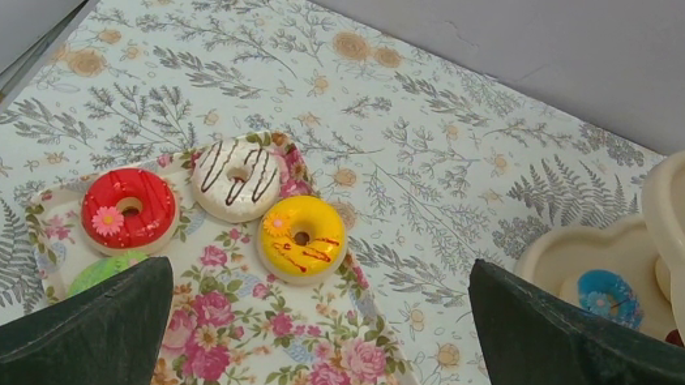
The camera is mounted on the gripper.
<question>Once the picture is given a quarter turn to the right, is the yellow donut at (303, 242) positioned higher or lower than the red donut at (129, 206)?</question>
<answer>lower</answer>
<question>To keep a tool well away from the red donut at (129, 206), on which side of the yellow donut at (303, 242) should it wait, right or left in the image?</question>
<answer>right</answer>
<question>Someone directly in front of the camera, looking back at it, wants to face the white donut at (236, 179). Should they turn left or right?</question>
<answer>right</answer>
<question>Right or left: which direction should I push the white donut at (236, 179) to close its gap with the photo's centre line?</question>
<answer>right</answer>
